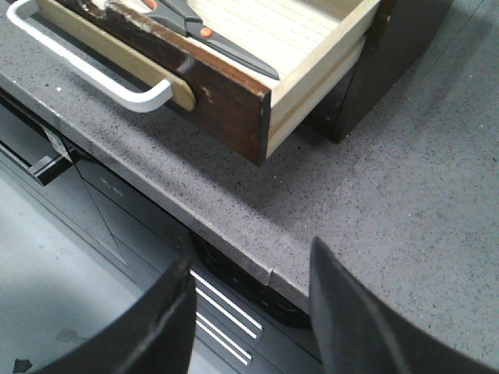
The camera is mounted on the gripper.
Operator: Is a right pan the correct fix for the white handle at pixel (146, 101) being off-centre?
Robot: no
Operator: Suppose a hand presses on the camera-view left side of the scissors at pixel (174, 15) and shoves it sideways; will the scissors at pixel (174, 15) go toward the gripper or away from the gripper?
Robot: toward the gripper
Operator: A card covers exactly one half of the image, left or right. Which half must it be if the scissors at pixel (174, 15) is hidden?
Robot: left
